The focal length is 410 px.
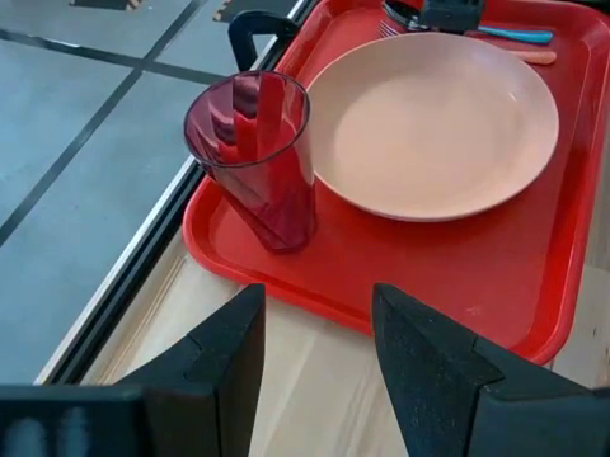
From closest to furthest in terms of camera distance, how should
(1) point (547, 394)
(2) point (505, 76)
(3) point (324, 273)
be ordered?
(1) point (547, 394) → (3) point (324, 273) → (2) point (505, 76)

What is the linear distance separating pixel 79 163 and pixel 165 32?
886 millimetres

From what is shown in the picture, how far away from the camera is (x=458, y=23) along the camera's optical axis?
422 millimetres

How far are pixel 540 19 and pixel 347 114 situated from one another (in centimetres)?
26.2

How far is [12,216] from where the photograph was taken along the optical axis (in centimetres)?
162.3

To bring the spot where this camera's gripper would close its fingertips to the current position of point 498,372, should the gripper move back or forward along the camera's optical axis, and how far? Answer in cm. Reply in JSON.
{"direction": "back", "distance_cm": 4.7}

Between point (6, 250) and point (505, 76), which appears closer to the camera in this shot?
point (505, 76)

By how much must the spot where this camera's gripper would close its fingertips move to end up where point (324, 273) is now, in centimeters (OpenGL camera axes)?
(1.3, -2.2, -27.8)

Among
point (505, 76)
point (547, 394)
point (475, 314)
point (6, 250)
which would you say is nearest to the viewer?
point (547, 394)

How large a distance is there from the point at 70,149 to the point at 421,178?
5.940ft

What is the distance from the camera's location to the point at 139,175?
162.1 centimetres

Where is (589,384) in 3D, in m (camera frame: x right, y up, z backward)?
(0.213, -0.117, -0.315)

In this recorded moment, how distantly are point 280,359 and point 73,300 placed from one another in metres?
1.29

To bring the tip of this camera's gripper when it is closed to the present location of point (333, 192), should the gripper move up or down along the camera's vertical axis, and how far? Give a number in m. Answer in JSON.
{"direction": "up", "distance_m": 0.055}

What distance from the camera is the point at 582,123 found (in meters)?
0.42

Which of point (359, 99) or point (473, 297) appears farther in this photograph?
point (359, 99)

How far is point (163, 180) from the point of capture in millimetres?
1581

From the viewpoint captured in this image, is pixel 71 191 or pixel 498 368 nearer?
pixel 498 368

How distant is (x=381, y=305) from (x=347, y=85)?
43.0 cm

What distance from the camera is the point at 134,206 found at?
60.72 inches

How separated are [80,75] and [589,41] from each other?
88.11 inches

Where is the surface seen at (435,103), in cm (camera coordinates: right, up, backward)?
(14.6, 14.1, -47.0)

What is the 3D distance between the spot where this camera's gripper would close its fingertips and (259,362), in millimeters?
24

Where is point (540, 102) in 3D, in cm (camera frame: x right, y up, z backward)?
(23.4, 12.6, -41.8)

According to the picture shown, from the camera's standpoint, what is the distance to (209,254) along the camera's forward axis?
39.5 cm

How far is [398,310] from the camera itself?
3.50 inches

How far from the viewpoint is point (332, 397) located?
1.092 feet
